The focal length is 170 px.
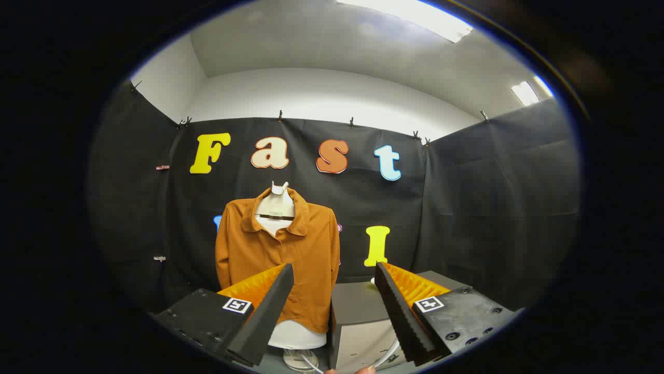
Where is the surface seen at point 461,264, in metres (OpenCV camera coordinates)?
(0.753, 0.489, 0.731)

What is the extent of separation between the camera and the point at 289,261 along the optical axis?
501mm

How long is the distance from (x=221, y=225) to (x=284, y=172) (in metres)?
0.551

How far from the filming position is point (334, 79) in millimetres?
1353

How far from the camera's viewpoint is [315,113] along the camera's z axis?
1.197 meters

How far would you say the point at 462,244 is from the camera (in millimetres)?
776

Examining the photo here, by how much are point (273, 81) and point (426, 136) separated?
1579 millimetres

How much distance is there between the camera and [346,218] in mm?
1001

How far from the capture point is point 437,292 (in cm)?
7.8

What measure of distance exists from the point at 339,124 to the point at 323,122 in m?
0.115

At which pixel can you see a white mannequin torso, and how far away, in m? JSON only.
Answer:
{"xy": [275, 208], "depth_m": 0.542}

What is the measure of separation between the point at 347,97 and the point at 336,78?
1.283 feet

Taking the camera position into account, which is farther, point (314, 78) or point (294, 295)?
point (314, 78)

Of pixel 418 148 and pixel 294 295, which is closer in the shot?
pixel 294 295

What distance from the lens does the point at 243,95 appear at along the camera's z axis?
3.750ft

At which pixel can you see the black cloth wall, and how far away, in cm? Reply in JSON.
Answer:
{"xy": [467, 198], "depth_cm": 82.3}

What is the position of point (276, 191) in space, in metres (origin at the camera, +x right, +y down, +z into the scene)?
(-0.204, -0.010, 0.555)

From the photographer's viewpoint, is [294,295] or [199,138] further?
[199,138]

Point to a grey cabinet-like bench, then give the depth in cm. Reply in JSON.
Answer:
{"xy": [358, 312], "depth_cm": 39.7}

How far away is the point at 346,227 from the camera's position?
99.2 cm

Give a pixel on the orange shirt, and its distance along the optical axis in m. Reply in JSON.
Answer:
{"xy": [278, 254], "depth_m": 0.499}
